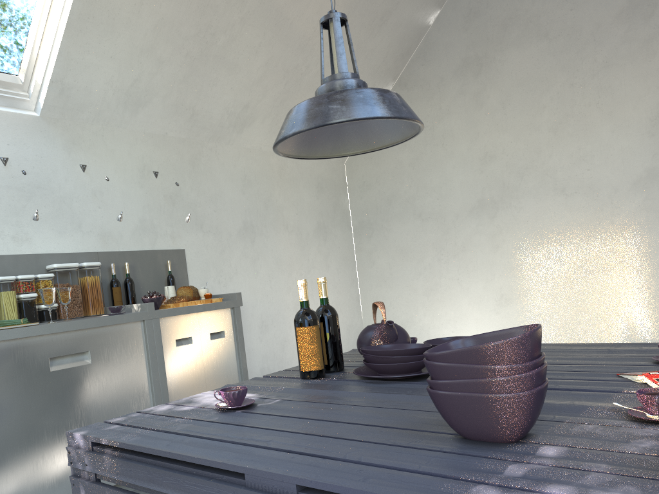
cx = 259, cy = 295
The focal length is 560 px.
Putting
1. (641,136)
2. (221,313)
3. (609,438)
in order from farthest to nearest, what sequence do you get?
(641,136)
(221,313)
(609,438)

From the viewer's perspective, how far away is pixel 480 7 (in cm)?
503

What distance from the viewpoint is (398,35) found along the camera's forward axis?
203 inches

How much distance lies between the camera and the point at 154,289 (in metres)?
4.14

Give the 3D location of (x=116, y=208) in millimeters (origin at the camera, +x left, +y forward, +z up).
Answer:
(1003, 3971, 609)

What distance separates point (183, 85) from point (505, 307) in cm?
339

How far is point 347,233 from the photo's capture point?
6.07 metres

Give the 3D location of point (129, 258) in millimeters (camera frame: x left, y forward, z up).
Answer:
(927, 3999, 261)

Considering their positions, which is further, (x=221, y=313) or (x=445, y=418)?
(x=221, y=313)

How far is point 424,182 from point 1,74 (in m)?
3.83

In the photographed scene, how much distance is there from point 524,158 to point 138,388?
384 centimetres

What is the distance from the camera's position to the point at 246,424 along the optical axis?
142 centimetres

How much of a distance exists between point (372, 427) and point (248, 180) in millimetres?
3971

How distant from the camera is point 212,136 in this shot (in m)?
4.65

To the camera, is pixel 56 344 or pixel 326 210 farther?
pixel 326 210

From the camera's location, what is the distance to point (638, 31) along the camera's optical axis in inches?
168

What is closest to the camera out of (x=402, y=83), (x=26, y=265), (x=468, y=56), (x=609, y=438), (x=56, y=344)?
(x=609, y=438)

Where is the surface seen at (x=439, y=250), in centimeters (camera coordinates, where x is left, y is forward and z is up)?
(-176, 550, 44)

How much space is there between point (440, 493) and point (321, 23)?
4.30ft

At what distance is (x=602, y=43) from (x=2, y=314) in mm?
4844

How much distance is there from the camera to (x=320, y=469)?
102cm

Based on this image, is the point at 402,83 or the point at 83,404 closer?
the point at 83,404

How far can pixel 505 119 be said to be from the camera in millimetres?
4976
